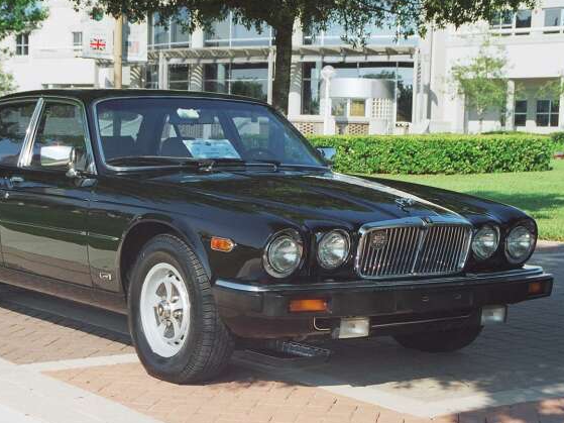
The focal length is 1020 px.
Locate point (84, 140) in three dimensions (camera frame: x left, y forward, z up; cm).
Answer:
(133, 683, 47)

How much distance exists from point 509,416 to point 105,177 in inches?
113

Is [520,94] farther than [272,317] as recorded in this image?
Yes

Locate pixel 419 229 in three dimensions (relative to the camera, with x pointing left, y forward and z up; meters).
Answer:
(-0.79, 5.93, -0.10)

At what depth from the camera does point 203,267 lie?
5.69 metres

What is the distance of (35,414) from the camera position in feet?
16.8

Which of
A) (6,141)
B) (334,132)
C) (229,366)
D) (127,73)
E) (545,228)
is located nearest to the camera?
(229,366)

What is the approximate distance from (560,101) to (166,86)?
22.2 m

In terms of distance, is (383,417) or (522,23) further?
(522,23)

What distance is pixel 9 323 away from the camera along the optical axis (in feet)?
25.5

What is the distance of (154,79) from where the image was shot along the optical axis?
194 ft

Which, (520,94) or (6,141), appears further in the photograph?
(520,94)

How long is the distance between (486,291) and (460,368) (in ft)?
2.65

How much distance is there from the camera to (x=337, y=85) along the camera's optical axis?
4448 cm

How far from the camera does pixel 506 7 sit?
679 inches

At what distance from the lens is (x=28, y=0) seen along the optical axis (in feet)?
78.5

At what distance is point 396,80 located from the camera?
50.8m

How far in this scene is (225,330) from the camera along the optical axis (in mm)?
5744

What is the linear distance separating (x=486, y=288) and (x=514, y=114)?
46051 millimetres

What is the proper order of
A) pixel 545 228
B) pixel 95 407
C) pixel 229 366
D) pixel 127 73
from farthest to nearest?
1. pixel 127 73
2. pixel 545 228
3. pixel 229 366
4. pixel 95 407

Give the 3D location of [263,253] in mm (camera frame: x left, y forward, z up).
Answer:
(96, 5419, -224)

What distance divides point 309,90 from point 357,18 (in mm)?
36541

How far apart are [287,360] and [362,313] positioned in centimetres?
132
